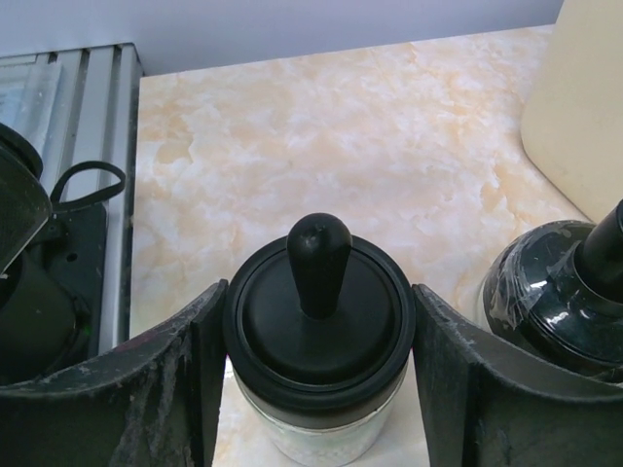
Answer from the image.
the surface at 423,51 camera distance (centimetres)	41.1
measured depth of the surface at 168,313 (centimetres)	25.4
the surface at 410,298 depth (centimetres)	12.9
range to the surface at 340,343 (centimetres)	11.7
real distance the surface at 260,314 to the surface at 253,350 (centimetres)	1.0
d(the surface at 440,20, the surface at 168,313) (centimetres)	42.8
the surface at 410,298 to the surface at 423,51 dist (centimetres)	35.5
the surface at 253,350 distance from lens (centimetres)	11.9
